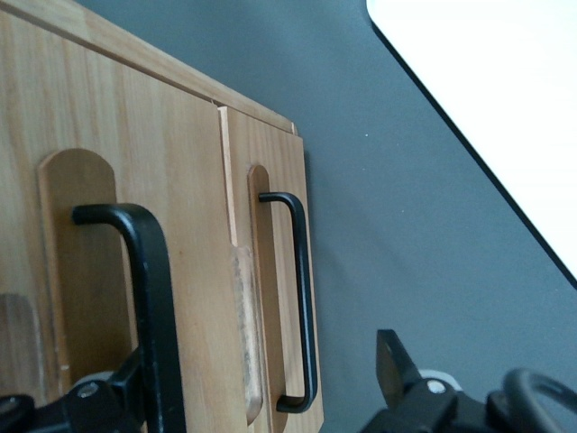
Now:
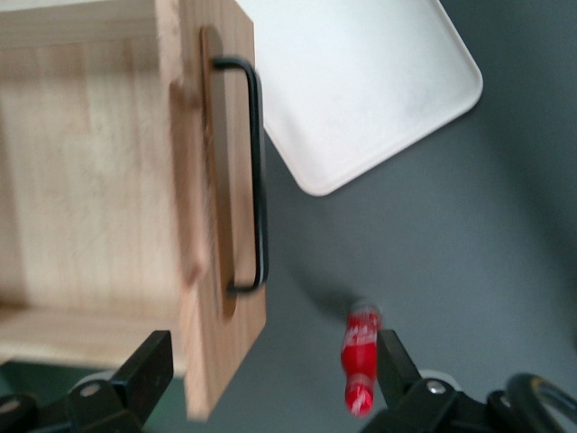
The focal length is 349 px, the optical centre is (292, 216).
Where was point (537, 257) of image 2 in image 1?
out of view
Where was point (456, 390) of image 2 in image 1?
on the gripper
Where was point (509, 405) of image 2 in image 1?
on the gripper
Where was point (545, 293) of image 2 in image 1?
out of view
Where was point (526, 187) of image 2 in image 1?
out of view
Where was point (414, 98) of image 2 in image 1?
out of view
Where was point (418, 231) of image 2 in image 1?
out of view
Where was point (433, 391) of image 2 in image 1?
on the gripper
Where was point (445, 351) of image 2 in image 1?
out of view
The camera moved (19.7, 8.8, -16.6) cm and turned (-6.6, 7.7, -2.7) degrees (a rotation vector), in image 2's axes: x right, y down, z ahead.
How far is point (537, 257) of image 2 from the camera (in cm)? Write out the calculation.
Same point in image 1: out of view, so can't triangulate
Depth by eye: about 45.6 cm
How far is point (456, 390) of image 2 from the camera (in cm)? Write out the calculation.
Same point in image 1: it moves with the camera, so can't triangulate
Depth by eye: about 9.4 cm
